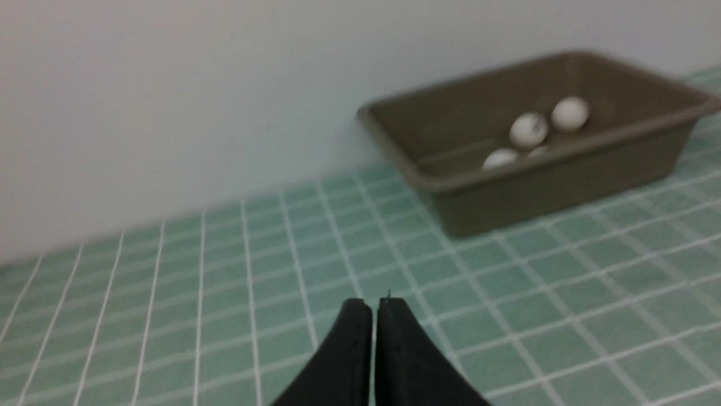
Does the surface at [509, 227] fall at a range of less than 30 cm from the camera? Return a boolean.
false
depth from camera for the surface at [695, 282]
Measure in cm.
roughly 40.5 cm
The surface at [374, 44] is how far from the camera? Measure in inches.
roughly 23.0 in
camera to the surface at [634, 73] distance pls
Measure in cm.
roughly 54.8 cm
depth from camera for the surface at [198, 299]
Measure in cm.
roughly 50.2 cm
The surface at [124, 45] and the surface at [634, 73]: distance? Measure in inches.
roughly 21.0 in
